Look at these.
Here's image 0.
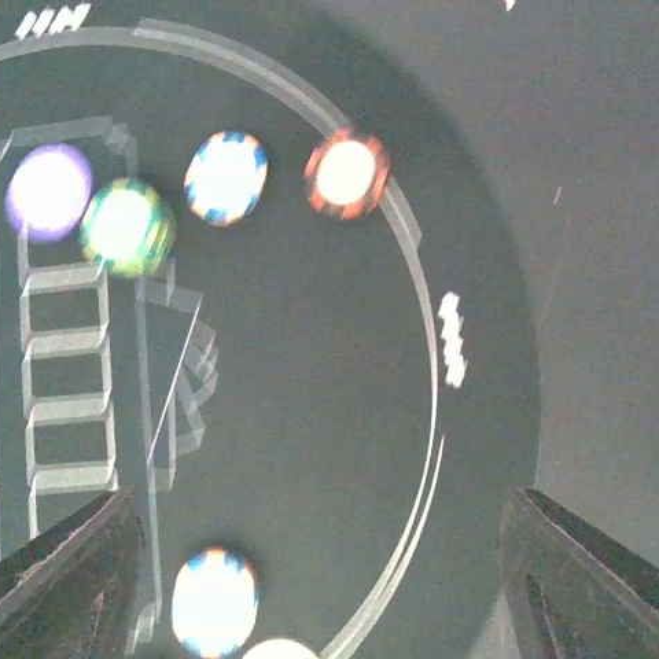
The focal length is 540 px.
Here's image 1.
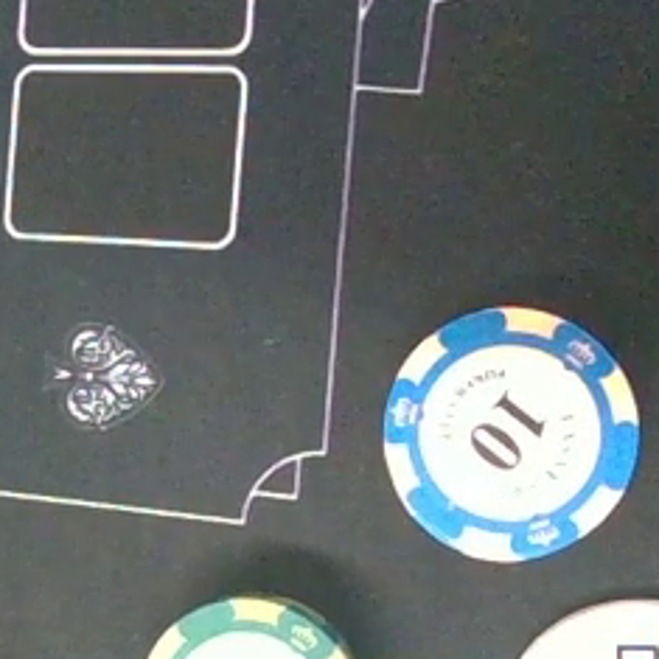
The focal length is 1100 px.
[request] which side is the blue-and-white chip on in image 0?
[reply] left
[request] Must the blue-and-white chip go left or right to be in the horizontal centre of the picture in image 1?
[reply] left
